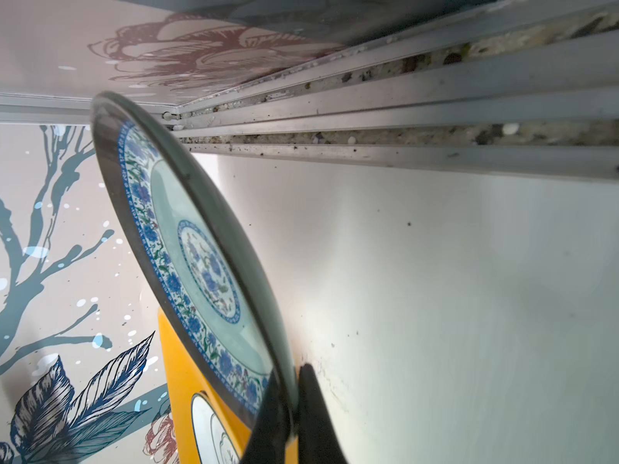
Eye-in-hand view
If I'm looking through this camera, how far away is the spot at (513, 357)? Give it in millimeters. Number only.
110
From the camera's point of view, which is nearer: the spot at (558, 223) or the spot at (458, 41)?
spot at (558, 223)
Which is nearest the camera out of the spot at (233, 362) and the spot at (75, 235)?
spot at (233, 362)
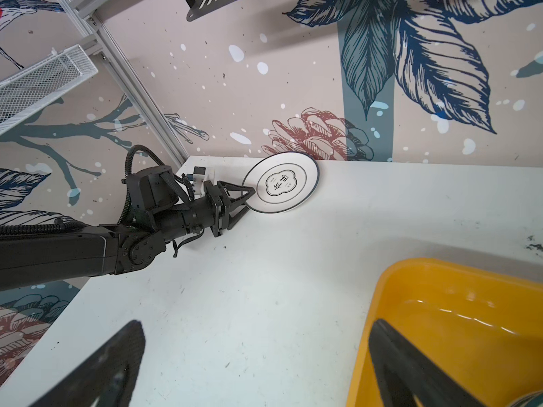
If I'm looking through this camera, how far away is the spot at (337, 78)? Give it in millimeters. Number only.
422
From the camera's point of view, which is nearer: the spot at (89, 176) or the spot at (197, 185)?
spot at (197, 185)
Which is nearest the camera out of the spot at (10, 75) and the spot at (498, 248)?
spot at (498, 248)
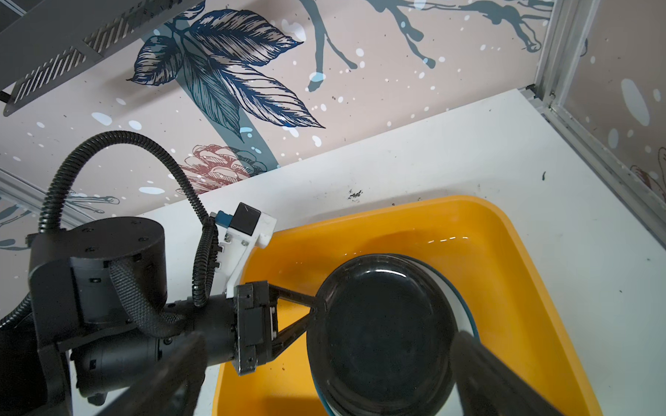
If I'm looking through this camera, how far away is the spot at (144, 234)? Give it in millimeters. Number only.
180
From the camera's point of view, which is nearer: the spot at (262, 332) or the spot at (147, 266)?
spot at (147, 266)
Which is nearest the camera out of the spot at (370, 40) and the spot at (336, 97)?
spot at (370, 40)
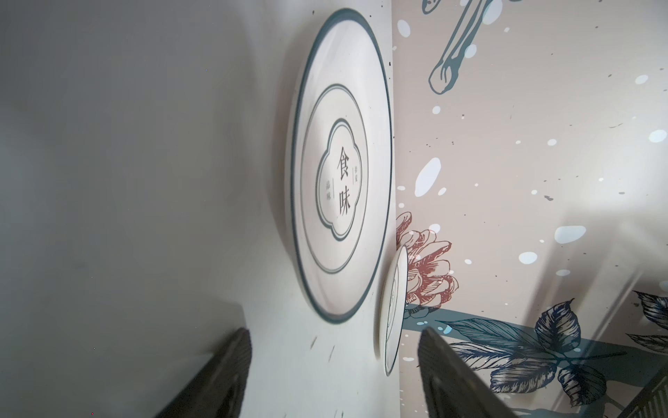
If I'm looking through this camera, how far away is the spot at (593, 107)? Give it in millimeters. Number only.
258
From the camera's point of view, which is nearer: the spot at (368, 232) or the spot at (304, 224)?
spot at (304, 224)
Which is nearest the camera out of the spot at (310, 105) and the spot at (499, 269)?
spot at (310, 105)
